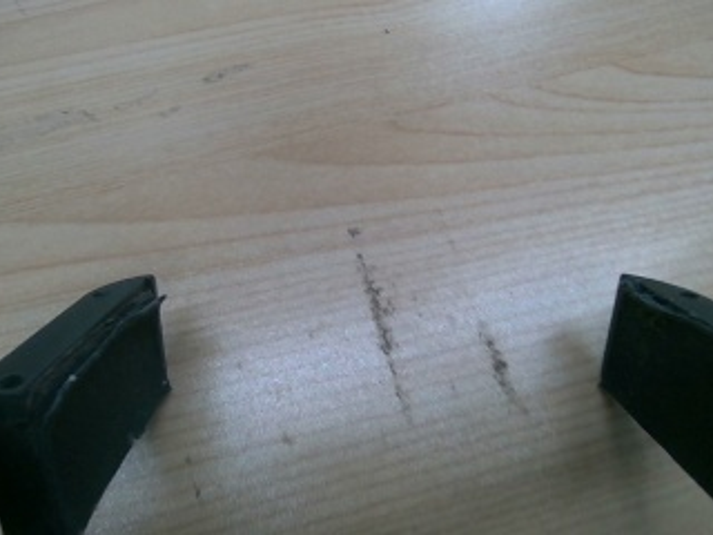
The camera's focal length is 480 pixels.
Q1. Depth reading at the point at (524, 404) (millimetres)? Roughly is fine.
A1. about 99mm

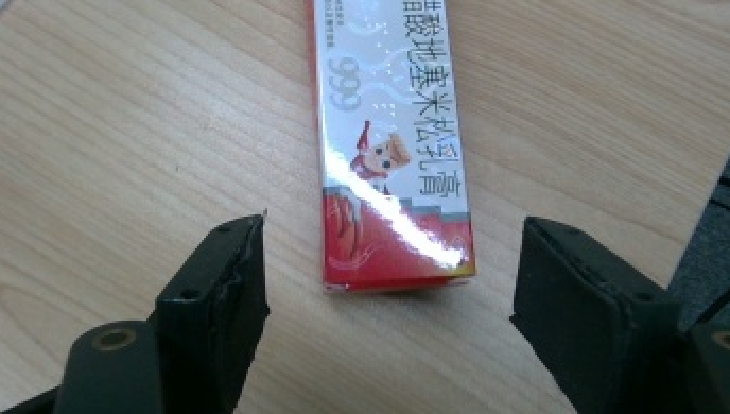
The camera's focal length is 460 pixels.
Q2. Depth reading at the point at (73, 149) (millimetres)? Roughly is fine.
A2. about 150mm

